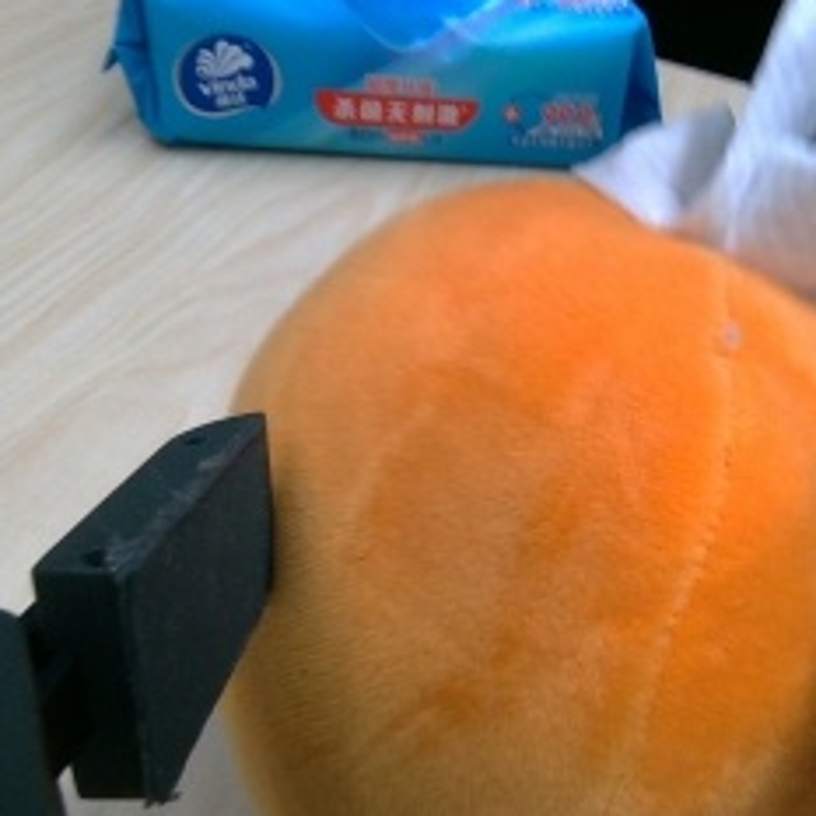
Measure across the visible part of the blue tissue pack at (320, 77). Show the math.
Physical span ~ 20.0 cm
Edge pixels: (127, 77), (656, 77)
Span in pixels = 656 - 127 = 529 px
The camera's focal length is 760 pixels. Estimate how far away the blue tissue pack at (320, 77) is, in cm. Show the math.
Depth = focal length * physical span / span in pixels = 760 * 20.0 / 529 = 28.7 cm
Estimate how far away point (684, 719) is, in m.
0.08
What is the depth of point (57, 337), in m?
0.22
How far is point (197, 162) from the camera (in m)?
0.29
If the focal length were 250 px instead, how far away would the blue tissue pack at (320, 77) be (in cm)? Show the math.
Depth = focal length * physical span / span in pixels = 250 * 20.0 / 529 = 9.5 cm
